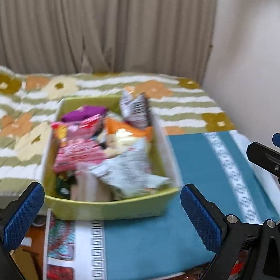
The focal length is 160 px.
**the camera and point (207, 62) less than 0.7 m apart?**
No

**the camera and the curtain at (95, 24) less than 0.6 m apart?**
No

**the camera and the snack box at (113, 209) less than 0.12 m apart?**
No

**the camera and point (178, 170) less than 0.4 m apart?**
No

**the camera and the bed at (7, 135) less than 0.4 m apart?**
No

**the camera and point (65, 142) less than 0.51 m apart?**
Yes

